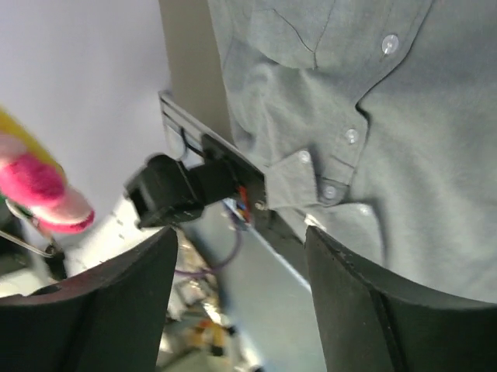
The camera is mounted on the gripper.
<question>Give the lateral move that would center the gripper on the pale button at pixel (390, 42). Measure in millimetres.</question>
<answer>About 97 millimetres to the right.</answer>
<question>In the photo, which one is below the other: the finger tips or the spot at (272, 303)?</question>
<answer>The spot at (272, 303) appears below the finger tips in the photo.</answer>
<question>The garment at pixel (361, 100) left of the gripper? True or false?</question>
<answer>false</answer>
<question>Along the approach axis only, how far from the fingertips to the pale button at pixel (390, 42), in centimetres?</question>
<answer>Looks like 11.8 centimetres.</answer>
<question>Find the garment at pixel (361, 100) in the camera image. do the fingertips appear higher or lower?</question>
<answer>In the camera image, the fingertips appear lower than the garment at pixel (361, 100).</answer>
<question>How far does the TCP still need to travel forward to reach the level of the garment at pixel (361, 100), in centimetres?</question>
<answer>Close to 10.5 centimetres.</answer>
